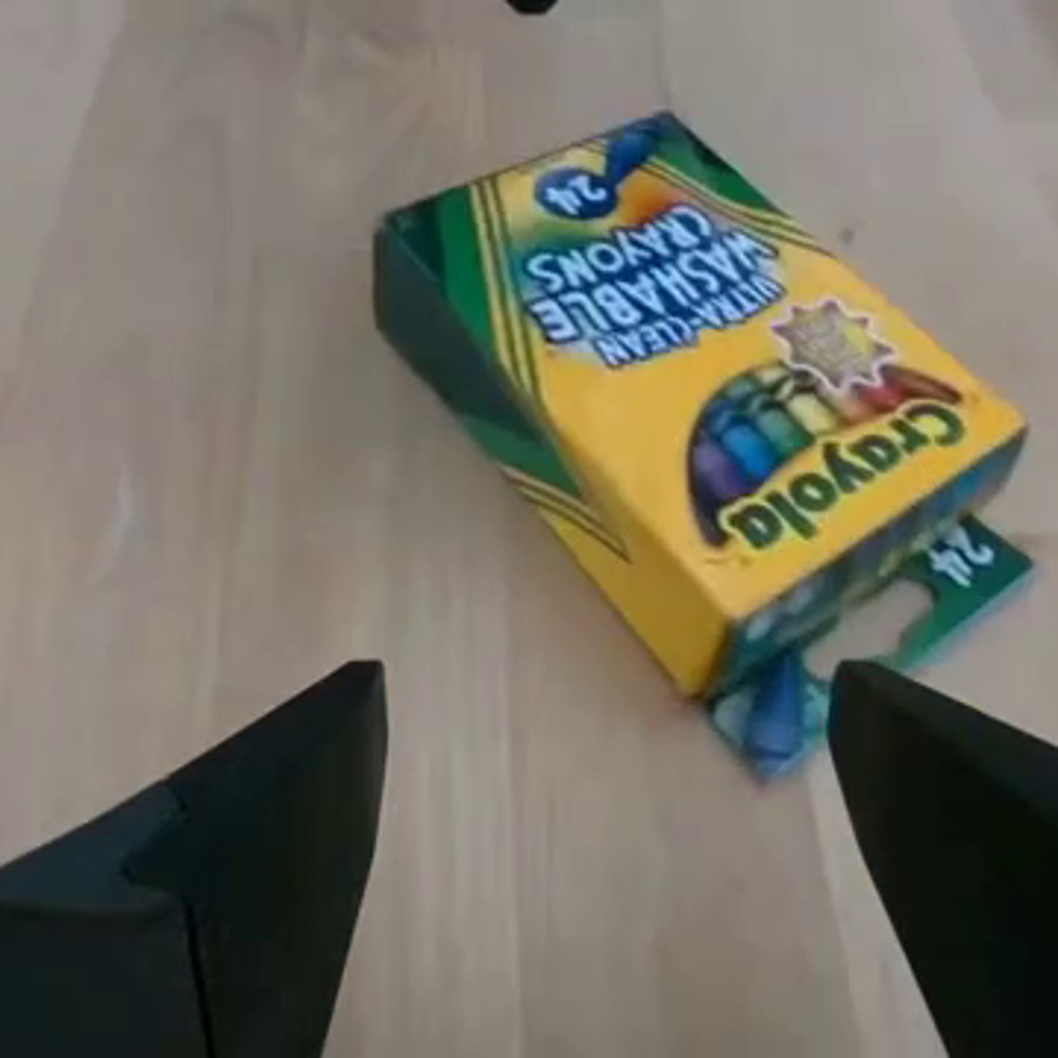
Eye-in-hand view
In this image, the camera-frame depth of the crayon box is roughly 15.1 cm.
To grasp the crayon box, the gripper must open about 9.9 cm.
